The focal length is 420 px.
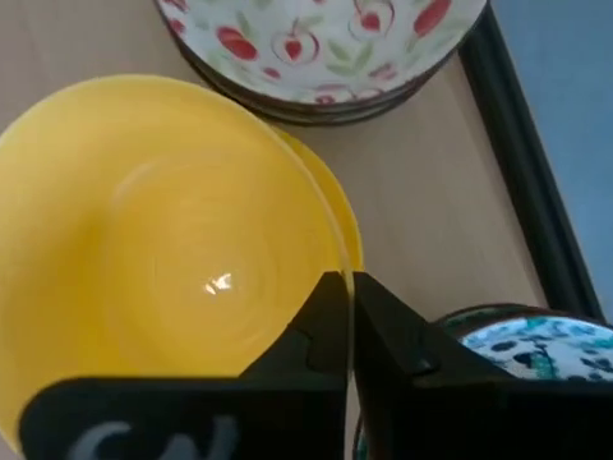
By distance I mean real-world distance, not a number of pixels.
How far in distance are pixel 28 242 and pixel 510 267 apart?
23.8cm

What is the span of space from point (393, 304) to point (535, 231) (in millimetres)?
192

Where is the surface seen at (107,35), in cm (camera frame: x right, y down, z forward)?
(-11.0, -10.8, 22.5)

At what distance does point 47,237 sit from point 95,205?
1.7 cm

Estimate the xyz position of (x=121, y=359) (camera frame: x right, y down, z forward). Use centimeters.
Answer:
(-6.2, 4.3, 13.7)

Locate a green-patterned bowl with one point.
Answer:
(545, 352)

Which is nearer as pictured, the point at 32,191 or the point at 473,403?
the point at 473,403

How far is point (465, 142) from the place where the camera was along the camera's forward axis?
0.236m

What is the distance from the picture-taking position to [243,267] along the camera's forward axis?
141 millimetres

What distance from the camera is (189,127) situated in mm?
124

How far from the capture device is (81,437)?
3.4cm

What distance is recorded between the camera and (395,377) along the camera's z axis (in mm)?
63

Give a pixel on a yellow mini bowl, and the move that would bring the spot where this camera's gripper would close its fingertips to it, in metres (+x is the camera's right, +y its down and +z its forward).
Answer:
(137,294), offset (-0.069, 0.005, 0.032)

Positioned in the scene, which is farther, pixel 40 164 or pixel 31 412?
pixel 40 164

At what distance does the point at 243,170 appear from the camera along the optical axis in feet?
0.434

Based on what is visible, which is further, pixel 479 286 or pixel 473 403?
pixel 479 286

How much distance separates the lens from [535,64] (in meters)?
1.088

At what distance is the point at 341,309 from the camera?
0.266ft

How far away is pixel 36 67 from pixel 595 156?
1.291 meters
